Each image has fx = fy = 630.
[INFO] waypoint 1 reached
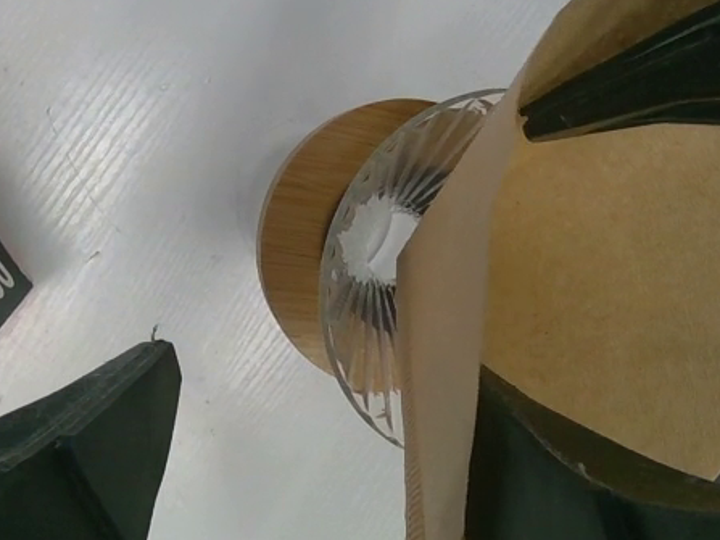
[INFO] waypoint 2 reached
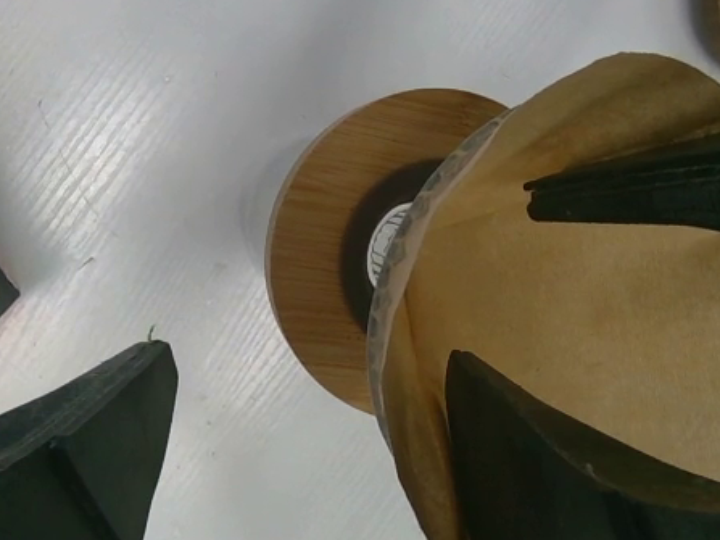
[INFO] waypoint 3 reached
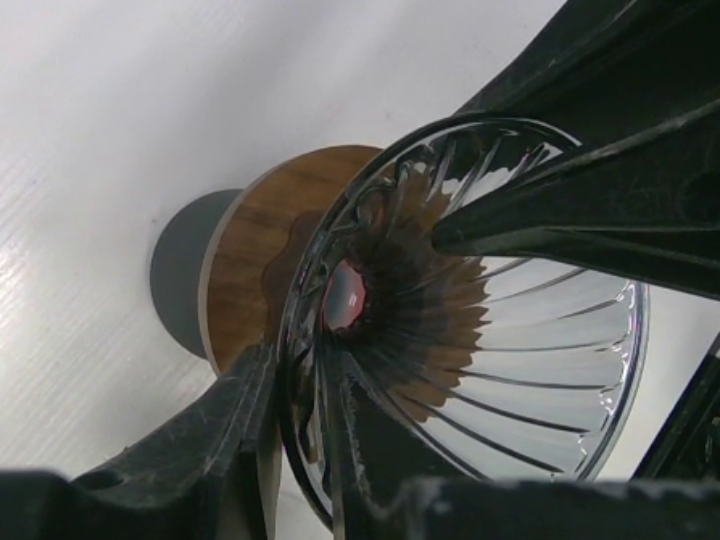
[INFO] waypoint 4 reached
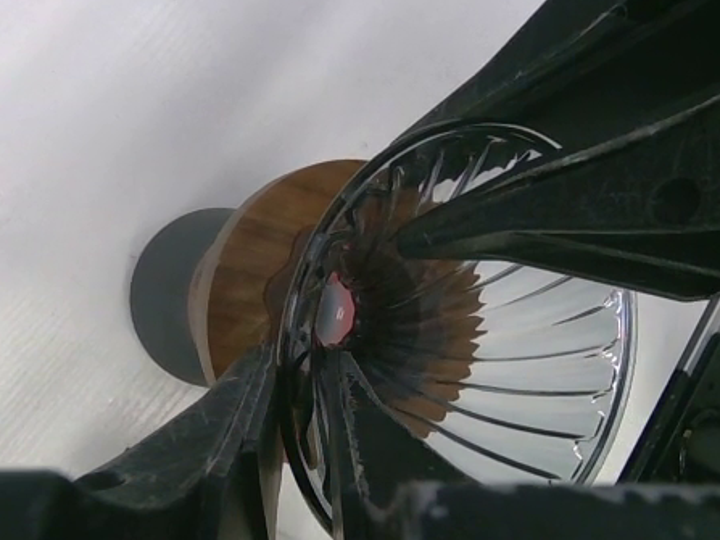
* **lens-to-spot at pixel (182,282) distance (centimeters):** 30.9
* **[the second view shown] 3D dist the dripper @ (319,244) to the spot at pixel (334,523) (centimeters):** 23.4
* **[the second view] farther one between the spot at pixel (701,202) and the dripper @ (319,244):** dripper @ (319,244)
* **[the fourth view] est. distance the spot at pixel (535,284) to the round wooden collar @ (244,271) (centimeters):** 8.5
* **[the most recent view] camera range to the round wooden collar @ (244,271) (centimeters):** 18.2
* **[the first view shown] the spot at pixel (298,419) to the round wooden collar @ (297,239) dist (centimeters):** 19.5
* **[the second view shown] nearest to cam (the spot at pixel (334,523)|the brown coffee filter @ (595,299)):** brown coffee filter @ (595,299)
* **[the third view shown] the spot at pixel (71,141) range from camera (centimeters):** 29.1
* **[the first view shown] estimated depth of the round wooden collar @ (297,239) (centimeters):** 20.5
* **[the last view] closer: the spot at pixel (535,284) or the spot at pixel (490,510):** spot at pixel (490,510)
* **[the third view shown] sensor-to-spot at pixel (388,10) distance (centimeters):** 36.3
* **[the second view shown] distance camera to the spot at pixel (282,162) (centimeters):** 31.4
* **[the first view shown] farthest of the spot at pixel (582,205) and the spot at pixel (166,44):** spot at pixel (166,44)
